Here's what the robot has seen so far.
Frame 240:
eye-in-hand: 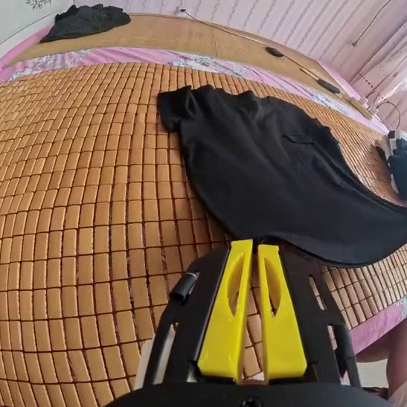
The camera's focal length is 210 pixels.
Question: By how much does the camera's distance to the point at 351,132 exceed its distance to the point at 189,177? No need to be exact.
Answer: Roughly 13 inches

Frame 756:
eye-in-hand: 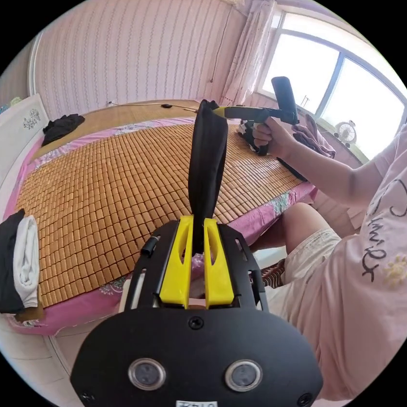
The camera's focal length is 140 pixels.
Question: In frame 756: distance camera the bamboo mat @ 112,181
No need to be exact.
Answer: Roughly 16 inches

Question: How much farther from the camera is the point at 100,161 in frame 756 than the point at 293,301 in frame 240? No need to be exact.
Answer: 16 inches

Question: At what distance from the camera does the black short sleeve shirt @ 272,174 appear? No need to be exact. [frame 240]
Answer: Roughly 14 inches

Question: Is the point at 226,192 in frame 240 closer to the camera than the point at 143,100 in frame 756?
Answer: Yes

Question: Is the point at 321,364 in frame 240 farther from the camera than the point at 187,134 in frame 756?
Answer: No

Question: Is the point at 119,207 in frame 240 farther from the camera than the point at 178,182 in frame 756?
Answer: No

